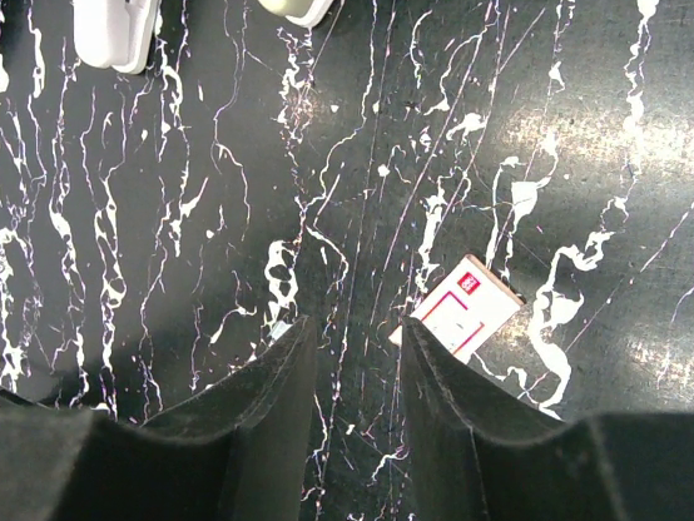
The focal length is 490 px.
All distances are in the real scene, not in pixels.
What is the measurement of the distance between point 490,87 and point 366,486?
256mm

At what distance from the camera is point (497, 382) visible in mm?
273

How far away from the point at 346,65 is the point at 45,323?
1.157 ft

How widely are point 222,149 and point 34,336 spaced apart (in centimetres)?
27.3

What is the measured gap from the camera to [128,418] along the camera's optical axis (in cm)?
41.1

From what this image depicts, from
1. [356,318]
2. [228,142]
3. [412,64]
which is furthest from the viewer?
[228,142]

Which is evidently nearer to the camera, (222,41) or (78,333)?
(222,41)

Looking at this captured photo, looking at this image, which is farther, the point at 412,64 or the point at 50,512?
the point at 412,64

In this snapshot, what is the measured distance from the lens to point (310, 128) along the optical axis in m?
0.303

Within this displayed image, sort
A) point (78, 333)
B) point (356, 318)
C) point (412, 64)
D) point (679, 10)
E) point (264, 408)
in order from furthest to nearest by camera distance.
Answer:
1. point (78, 333)
2. point (356, 318)
3. point (412, 64)
4. point (679, 10)
5. point (264, 408)

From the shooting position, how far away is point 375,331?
0.302 meters

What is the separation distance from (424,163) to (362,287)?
8.3 centimetres

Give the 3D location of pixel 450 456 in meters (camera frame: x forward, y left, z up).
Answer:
(0.067, -0.014, -0.027)

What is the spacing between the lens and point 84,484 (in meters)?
0.033

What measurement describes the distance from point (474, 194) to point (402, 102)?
0.066 m

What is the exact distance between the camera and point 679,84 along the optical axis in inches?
8.59

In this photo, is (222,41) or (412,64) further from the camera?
(222,41)

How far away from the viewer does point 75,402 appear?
439 millimetres

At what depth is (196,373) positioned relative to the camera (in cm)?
37.2

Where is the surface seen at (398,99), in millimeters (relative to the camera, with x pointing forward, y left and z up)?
(276, -29, 91)

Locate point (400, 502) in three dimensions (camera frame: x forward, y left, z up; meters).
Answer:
(0.310, -0.034, -0.155)

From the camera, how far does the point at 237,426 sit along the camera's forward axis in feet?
0.229

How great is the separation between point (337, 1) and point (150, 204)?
0.196m
